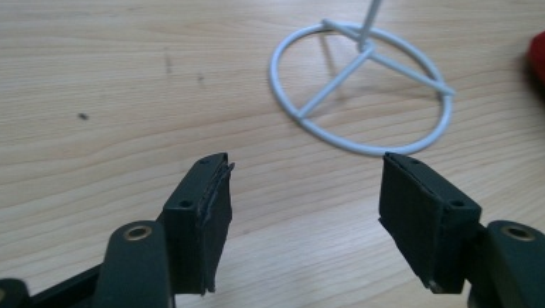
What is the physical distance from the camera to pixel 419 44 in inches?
10.70

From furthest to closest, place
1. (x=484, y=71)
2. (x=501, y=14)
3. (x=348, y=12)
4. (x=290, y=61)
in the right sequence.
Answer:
(x=501, y=14)
(x=348, y=12)
(x=484, y=71)
(x=290, y=61)

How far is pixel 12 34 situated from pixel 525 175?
14.52 inches

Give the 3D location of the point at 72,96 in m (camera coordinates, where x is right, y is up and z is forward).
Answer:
(-0.127, 0.037, 0.195)

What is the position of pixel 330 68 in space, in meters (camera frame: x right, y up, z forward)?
(0.045, 0.066, 0.239)

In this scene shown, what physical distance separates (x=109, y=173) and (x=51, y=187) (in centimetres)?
2.9

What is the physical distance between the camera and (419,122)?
0.710ft

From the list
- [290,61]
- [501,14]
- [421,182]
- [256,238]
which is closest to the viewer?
[421,182]

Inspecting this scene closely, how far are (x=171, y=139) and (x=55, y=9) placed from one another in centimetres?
16.4

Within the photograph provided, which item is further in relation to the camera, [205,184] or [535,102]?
[535,102]

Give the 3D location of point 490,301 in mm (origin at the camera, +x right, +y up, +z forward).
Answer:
(45, -31, 62)

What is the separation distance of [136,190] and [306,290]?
102 millimetres

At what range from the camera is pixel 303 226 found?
0.163 m

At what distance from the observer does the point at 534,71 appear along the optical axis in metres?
0.269

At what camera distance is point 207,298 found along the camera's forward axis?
0.138 m

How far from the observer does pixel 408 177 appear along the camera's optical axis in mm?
85

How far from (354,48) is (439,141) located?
0.104m

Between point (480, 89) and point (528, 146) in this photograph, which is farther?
point (480, 89)

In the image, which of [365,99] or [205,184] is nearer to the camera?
[205,184]

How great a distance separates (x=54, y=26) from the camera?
23.2 cm

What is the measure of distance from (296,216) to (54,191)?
127 mm

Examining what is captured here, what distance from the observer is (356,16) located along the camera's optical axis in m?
0.287

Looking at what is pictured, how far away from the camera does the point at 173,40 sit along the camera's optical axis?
0.237m
